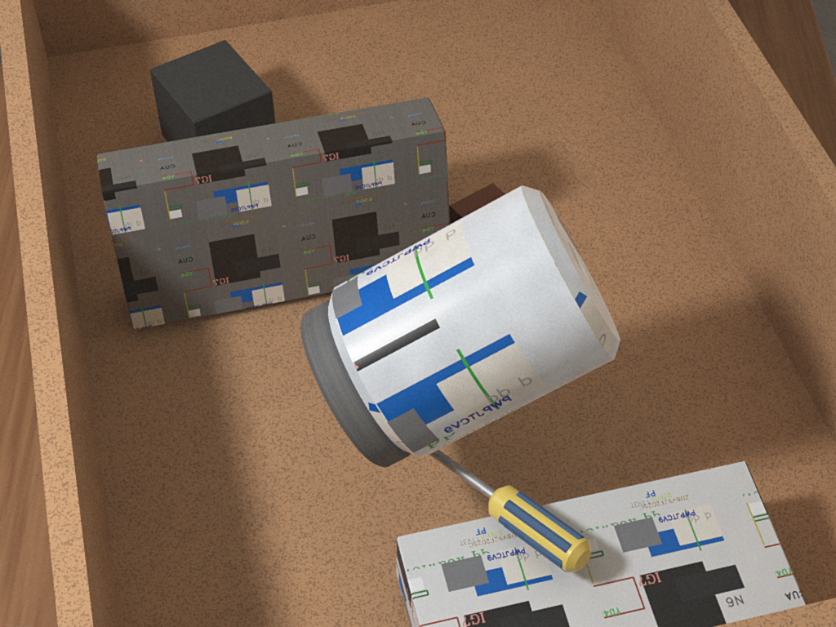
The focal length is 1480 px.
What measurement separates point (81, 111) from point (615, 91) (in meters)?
0.346

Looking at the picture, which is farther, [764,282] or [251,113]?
[251,113]

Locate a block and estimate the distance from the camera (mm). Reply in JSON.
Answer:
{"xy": [210, 94], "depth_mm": 883}

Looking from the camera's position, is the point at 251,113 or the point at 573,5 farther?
the point at 573,5

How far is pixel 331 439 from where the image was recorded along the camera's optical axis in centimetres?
77.8

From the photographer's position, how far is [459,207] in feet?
2.803

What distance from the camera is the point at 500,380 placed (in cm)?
64.3

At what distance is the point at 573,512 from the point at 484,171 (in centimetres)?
29.0

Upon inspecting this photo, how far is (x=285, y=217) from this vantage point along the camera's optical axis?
0.802 m

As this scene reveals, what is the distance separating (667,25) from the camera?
89.8 centimetres

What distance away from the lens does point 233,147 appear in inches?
31.12

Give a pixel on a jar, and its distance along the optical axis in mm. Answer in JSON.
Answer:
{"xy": [458, 330], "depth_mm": 635}

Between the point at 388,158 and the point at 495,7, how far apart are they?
27.2cm

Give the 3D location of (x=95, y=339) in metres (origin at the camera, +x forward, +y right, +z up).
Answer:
(0.827, -0.180, -0.014)

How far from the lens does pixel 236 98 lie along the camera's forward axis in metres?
0.880

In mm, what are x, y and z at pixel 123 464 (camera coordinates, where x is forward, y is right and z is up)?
(770, -153, -78)

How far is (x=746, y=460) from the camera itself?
2.514 feet

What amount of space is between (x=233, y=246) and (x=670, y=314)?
246 mm

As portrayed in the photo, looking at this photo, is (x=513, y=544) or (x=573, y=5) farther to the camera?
(x=573, y=5)
